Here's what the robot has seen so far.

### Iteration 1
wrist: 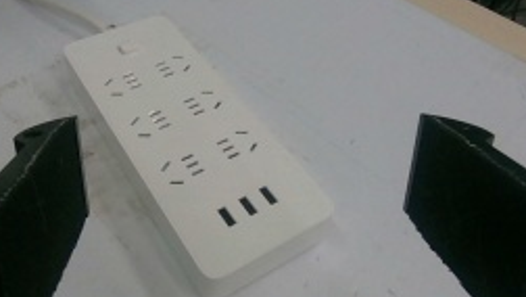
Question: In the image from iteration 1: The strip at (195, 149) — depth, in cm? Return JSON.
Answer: {"estimate_cm": 26.6}


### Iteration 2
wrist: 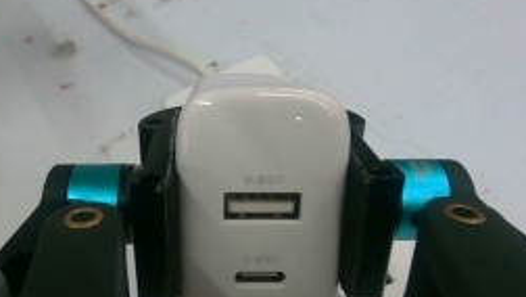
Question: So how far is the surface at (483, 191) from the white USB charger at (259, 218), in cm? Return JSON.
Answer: {"estimate_cm": 24.0}

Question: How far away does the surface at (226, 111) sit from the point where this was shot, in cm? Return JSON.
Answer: {"estimate_cm": 8.9}

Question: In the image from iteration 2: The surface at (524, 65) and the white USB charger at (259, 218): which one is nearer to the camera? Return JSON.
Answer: {"estimate": "white USB charger at (259, 218)"}

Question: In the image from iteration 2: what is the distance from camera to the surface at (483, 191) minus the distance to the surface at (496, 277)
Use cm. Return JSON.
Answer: {"estimate_cm": 22.6}

